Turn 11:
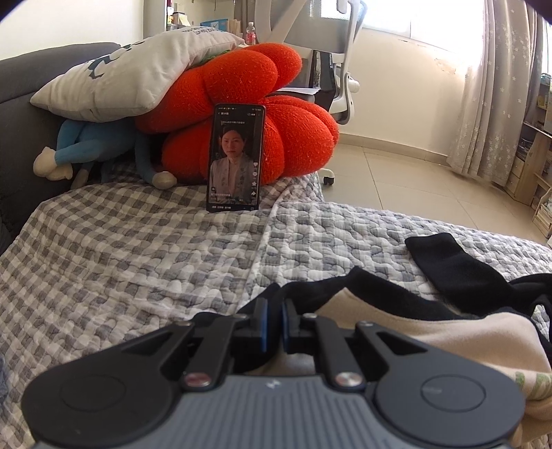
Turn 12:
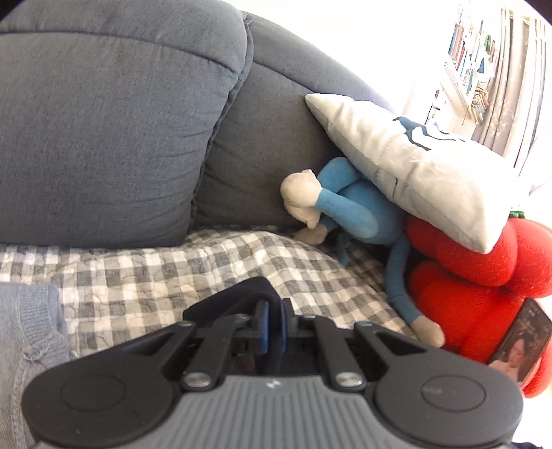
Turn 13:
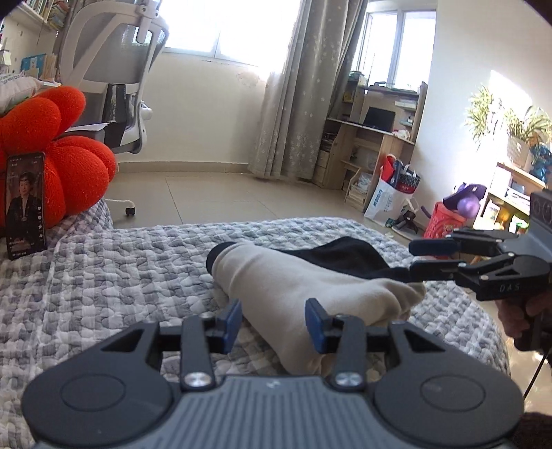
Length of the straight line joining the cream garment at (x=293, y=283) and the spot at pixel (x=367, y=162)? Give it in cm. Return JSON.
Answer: {"result_cm": 230}
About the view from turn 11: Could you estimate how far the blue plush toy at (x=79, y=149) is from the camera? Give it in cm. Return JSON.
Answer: {"result_cm": 36}
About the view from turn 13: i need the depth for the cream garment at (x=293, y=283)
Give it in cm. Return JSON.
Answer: {"result_cm": 23}
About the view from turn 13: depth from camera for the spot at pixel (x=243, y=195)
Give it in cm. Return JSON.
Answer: {"result_cm": 189}
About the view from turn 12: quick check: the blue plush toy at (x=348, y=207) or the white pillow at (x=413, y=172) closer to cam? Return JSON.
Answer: {"result": "white pillow"}
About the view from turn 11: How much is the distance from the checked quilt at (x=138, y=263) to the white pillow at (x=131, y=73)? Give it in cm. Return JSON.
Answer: {"result_cm": 30}
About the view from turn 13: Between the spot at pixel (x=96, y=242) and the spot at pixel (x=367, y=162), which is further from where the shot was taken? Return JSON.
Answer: {"result": "spot at pixel (x=367, y=162)"}
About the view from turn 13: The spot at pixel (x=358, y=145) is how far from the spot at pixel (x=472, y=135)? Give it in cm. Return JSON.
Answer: {"result_cm": 127}
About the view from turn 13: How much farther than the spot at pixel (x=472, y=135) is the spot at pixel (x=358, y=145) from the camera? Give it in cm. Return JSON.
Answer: {"result_cm": 116}
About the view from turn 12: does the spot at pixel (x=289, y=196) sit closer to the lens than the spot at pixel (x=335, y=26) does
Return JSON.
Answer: {"result": true}
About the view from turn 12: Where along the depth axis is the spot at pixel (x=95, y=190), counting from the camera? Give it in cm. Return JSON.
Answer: {"result_cm": 22}
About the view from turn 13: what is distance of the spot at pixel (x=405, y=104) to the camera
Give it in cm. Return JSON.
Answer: {"result_cm": 182}
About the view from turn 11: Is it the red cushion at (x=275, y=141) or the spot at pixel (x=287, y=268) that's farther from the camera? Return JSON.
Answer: {"result": "red cushion at (x=275, y=141)"}
